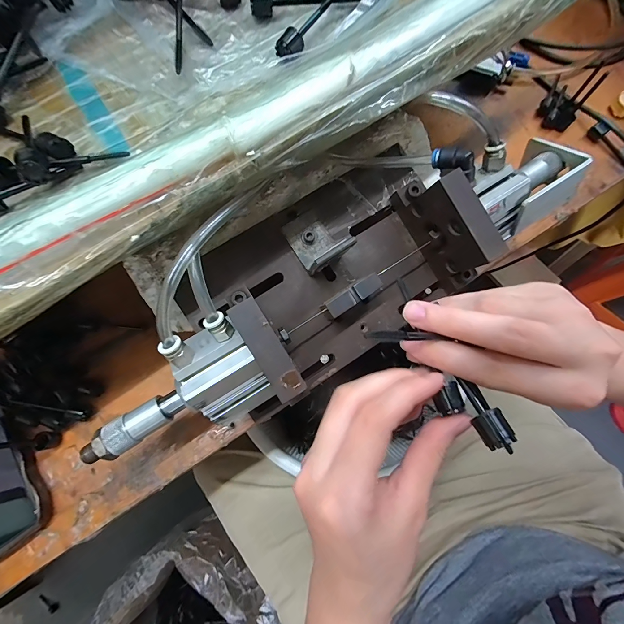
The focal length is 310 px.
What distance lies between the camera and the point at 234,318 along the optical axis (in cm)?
19.6

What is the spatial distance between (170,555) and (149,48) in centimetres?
61.4

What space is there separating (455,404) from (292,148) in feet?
0.595

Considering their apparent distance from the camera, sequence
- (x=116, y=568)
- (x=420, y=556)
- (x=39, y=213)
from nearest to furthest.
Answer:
(x=39, y=213) < (x=420, y=556) < (x=116, y=568)

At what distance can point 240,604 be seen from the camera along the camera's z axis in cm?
45.4

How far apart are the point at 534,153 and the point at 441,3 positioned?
0.512 ft

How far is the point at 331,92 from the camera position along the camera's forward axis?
193 millimetres

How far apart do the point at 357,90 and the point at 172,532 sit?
2.087 ft

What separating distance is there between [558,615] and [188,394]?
0.272 meters

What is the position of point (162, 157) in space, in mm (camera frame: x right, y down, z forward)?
(-83, -86, 172)

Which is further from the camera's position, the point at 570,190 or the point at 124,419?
the point at 570,190

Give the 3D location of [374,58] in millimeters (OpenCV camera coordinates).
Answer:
(40, -162, 197)

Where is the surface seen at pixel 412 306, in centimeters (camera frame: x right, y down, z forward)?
(5.4, -0.3, 16.5)

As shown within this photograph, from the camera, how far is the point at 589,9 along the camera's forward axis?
1.398 feet

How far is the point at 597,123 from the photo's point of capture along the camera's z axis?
13.98 inches

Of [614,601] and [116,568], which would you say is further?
[116,568]

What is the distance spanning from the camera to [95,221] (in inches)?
6.72

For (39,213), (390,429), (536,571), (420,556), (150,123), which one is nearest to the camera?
(390,429)

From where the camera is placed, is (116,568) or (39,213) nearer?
(39,213)

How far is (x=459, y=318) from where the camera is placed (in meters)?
0.151

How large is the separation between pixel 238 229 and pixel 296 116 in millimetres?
118

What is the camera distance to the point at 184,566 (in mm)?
462

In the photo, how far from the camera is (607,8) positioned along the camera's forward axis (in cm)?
42.4
